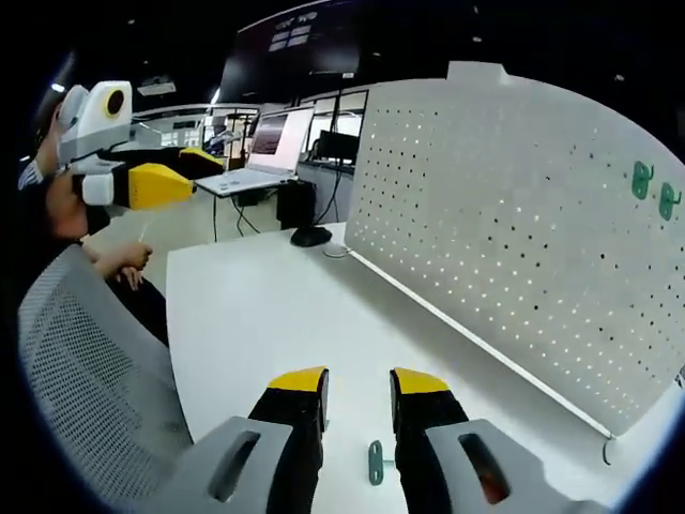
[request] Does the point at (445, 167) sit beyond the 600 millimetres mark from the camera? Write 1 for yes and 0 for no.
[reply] 0
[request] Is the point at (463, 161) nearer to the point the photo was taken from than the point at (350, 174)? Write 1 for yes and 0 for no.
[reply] 1
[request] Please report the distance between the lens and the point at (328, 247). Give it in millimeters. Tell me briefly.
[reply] 505 millimetres, roughly.
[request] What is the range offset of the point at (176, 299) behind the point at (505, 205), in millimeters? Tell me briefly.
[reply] Roughly 37 millimetres.
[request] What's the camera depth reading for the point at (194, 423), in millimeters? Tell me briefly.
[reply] Around 132 millimetres.
